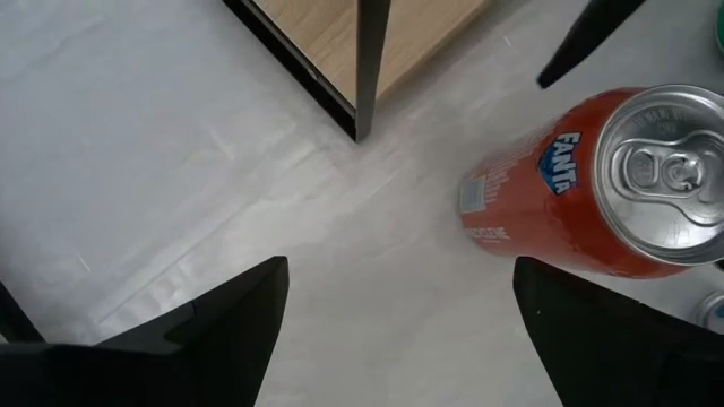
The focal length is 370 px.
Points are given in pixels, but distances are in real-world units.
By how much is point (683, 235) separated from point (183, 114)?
243 mm

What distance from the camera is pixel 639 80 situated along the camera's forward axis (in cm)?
23.8

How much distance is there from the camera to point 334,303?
0.721 feet

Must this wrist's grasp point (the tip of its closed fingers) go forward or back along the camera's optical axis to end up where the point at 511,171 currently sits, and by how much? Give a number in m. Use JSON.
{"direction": "forward", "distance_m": 0.042}

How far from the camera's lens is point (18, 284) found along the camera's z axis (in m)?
0.21

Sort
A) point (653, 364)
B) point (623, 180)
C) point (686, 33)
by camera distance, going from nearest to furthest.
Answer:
point (653, 364), point (623, 180), point (686, 33)

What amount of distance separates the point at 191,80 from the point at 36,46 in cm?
9.4

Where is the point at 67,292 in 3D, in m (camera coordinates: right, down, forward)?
(-0.175, 0.050, 0.213)

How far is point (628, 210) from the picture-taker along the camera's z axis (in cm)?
10.8

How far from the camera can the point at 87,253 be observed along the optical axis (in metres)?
0.21

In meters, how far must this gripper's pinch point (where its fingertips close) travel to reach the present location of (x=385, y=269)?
0.11

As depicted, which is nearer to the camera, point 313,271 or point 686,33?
point 313,271

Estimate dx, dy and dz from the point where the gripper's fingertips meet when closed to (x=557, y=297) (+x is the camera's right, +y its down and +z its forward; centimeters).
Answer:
(3.5, 0.2, -2.5)

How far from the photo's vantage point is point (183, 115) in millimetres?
222

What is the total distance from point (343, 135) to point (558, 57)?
5.28 inches

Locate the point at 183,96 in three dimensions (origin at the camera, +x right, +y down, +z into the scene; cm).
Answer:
(-11.1, -6.7, 22.2)

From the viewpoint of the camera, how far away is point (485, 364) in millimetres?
222

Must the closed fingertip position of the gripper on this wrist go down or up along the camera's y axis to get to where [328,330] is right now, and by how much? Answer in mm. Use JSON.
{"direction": "down", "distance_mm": 55}

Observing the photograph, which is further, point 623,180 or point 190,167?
point 190,167

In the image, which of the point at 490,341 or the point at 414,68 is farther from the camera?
the point at 490,341

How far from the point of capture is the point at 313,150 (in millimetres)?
224

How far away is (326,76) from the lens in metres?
0.18

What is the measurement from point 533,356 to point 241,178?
0.21 m

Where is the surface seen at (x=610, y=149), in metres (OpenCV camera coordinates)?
(0.074, -0.017, 0.110)

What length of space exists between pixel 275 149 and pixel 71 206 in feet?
0.41

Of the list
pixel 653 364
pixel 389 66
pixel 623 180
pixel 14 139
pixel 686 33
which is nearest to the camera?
pixel 653 364
